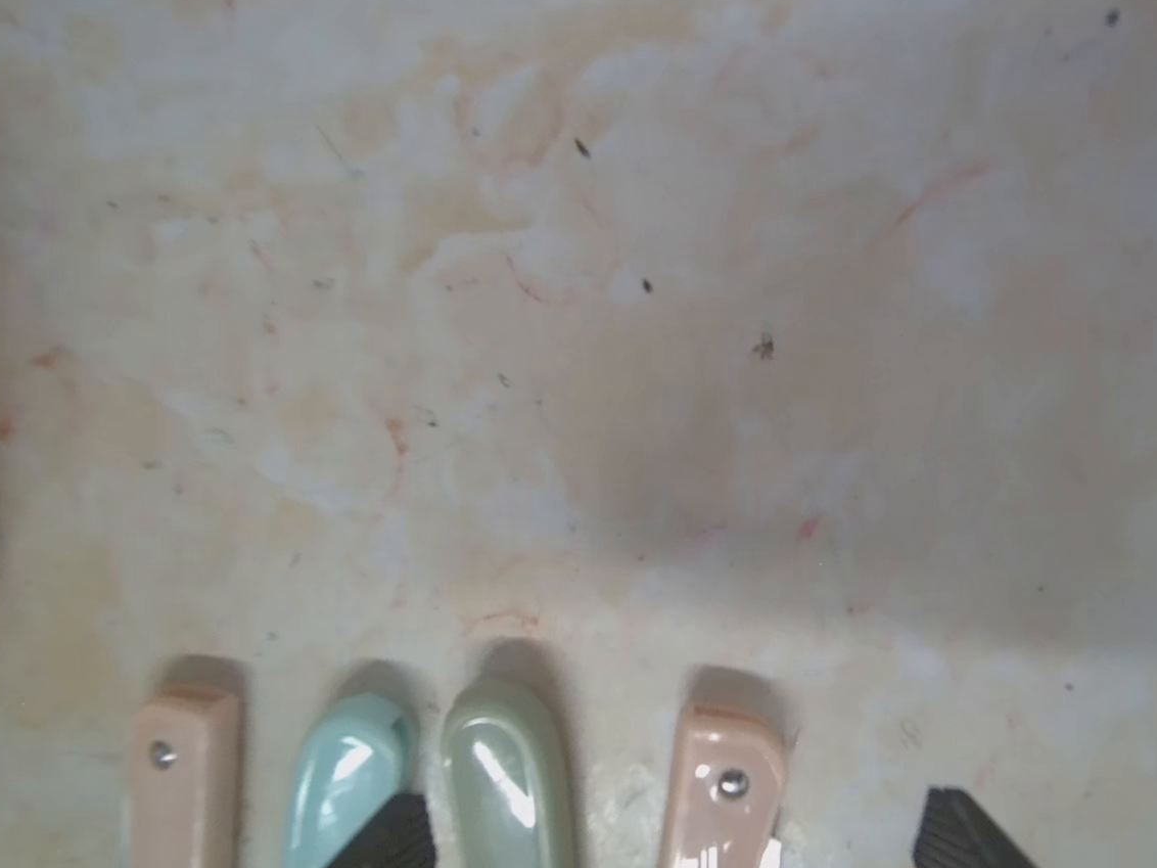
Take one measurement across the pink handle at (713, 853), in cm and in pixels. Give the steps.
Actual span ≈ 2.2 cm
Endpoints: (663, 846), (761, 860)
Span in the image = √((761 − 663)² + (860 − 846)²) = 99 px
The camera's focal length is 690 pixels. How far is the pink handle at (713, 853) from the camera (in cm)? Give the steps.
Depth = focal length × actual span ÷ span in the image = 690 × 2.2 ÷ 99 = 15.3 cm
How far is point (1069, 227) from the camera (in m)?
0.145
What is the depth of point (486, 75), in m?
0.150
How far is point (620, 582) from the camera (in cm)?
16.0
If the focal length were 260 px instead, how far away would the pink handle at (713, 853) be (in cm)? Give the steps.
Depth = focal length × actual span ÷ span in the image = 260 × 2.2 ÷ 99 = 5.8 cm
